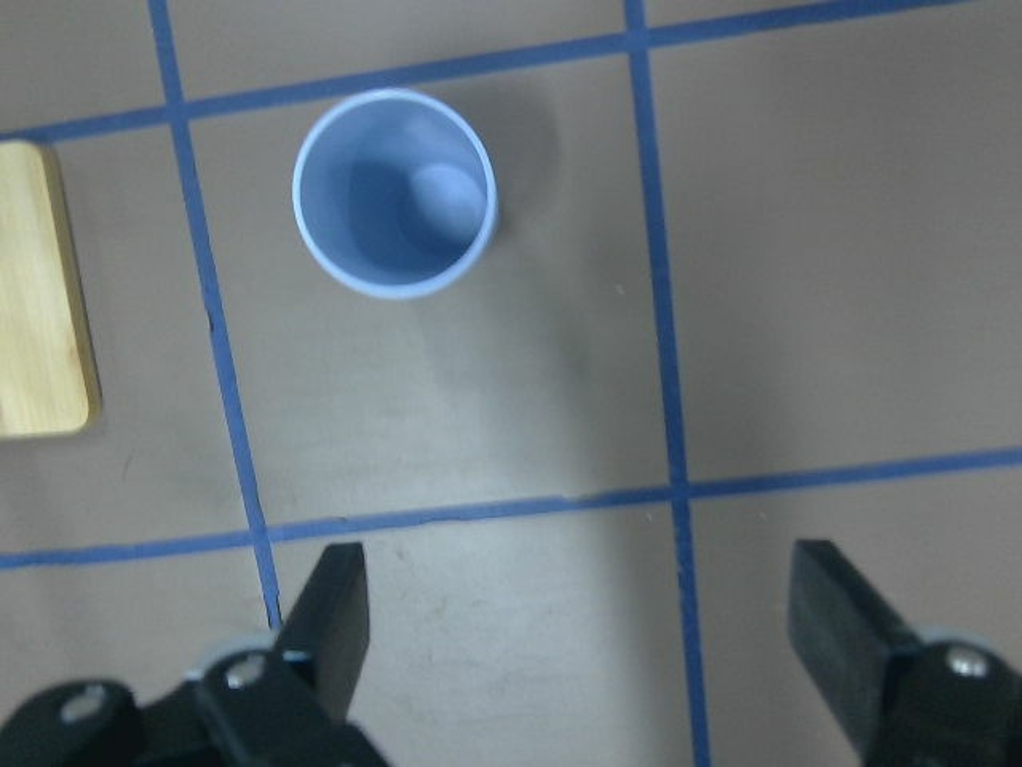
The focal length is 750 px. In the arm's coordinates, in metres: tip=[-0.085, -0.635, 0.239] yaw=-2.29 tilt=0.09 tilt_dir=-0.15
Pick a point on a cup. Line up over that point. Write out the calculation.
Cup: pixel (393, 190)
Where the gripper would land: (578, 392)
Error right in the picture ≈ -0.097 m
Error up in the picture ≈ 0.108 m
Picture right, in the arm's axes = (cos(yaw), sin(yaw)) = (cos(-2.29), sin(-2.29)) = (-0.659, -0.752)
Picture up, in the arm's axes = (-sin(yaw), cos(yaw)) = (0.752, -0.659)
Move = error right * picture right + error up * picture up = -0.097 * (-0.659, -0.752) + 0.108 * (0.752, -0.659) = (0.145, 0.002) m
Goal = tip + move = (-0.085, -0.635) + (0.145, 0.002) = (0.060, -0.633) m
Length of the move = sqrt(0.145^2 + 0.002^2) = 0.145 m
Lined up already (within 0.02 m)? 0.145 >= 0.02, so no
